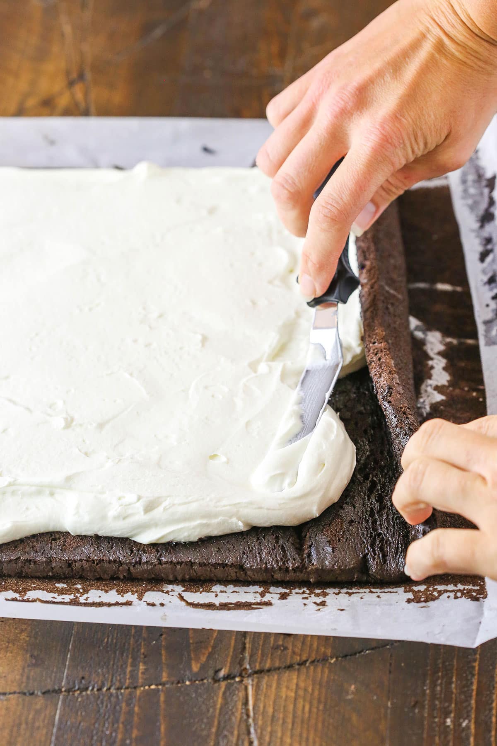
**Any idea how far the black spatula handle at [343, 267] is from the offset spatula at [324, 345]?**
0.045 m or so.

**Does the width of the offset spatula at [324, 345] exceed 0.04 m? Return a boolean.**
false

